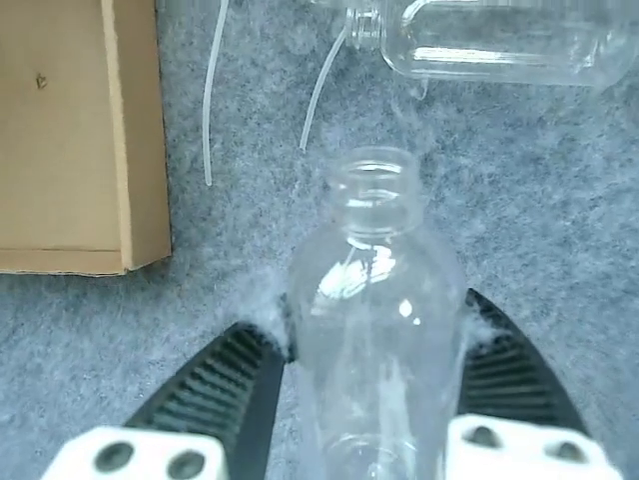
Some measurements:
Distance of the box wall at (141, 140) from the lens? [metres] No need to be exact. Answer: 0.21 metres
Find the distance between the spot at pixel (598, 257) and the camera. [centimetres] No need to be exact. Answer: 21 centimetres
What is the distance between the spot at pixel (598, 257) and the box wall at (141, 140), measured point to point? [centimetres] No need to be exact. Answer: 22 centimetres
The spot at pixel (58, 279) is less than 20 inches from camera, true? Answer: yes
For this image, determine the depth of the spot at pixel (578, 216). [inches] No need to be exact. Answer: 8 inches
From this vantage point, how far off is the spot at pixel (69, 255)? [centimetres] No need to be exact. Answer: 24 centimetres
